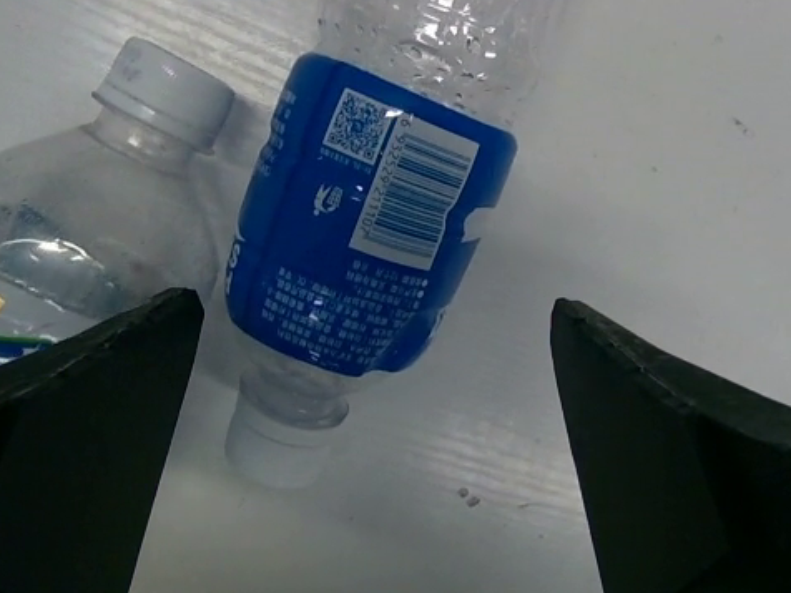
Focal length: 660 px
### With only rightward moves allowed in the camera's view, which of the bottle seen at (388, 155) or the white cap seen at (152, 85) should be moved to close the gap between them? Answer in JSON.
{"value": "the white cap"}

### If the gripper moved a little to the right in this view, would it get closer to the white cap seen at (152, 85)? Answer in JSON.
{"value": "no"}

